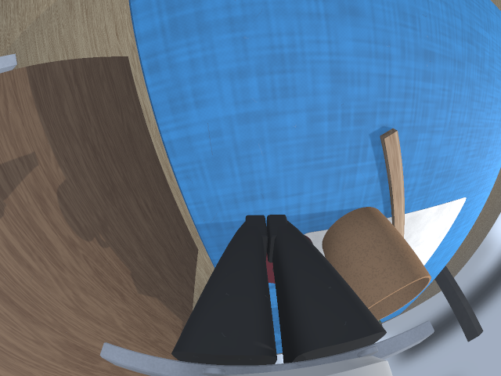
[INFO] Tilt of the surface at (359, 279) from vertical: 1 degree
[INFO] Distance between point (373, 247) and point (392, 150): 88 mm
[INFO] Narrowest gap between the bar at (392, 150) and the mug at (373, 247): 13 mm
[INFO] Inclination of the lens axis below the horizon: 56 degrees
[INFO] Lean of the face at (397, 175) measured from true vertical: 90 degrees
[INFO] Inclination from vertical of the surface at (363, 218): 4 degrees
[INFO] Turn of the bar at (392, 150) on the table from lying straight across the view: 58 degrees
